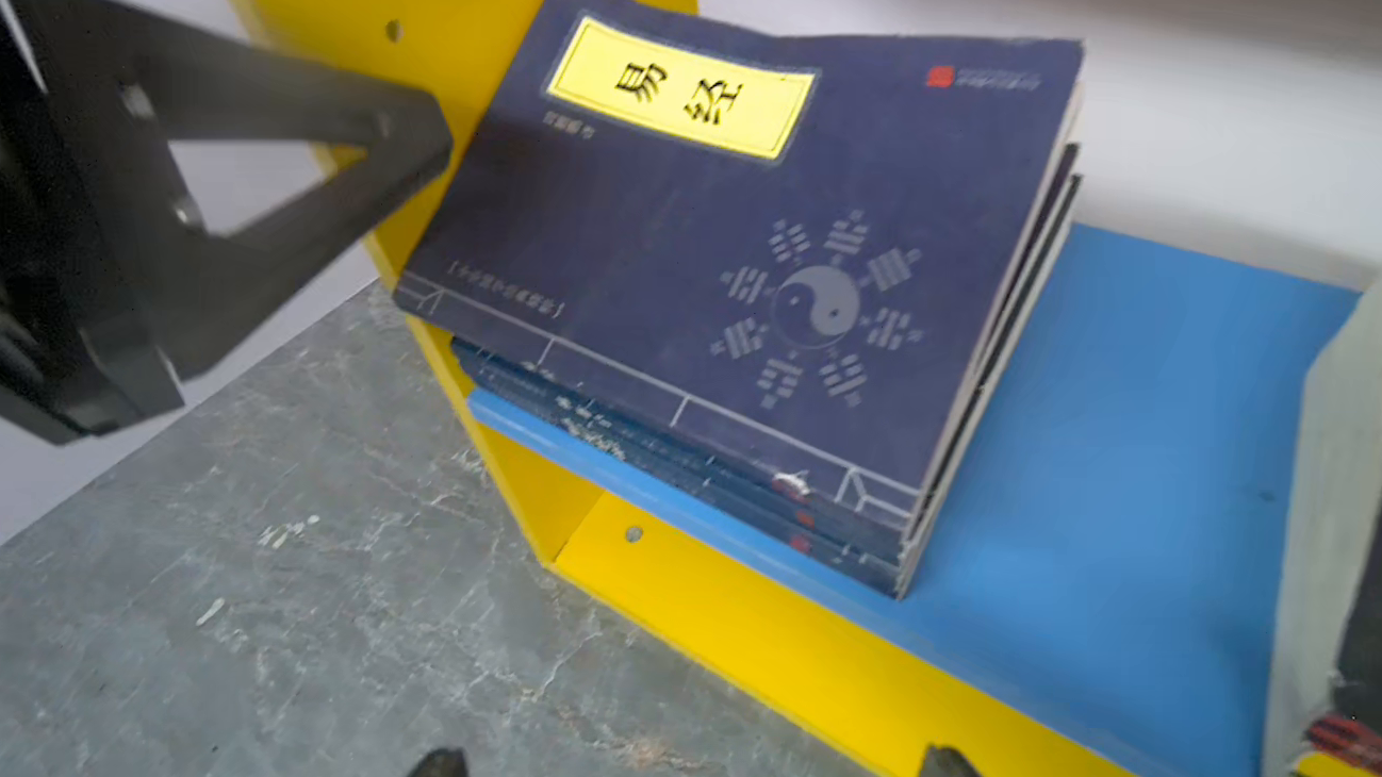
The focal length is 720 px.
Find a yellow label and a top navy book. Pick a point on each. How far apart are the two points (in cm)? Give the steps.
Yellow label: pixel (724, 104), depth ≈ 24.4 cm
Top navy book: pixel (730, 225), depth ≈ 23.1 cm
Difference across the image ≈ 4.1 cm
Depth difference = 24.4 − 23.1 = 1.3 cm
Distance = √(difference across the image² + depth difference²) = √(4.1² + 1.3²) = 4.3 cm
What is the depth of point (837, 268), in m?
0.21
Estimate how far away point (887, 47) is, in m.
0.23
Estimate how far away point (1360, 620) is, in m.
0.16
